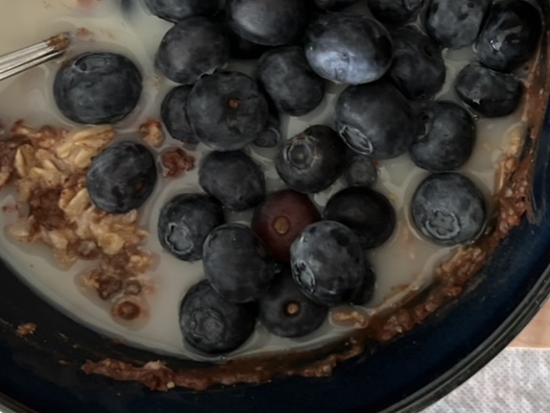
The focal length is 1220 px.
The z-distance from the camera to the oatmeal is 22.7 centimeters.
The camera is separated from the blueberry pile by 23.1 centimeters.
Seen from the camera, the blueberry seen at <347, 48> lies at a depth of 22.4 centimeters.
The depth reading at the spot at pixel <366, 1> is 24.1 centimeters.
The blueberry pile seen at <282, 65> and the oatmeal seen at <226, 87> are 1.2 centimeters apart.
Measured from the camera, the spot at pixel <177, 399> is 23.4 centimeters away.
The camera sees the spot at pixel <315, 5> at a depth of 23.6 centimeters.
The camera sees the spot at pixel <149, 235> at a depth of 24.4 centimeters.
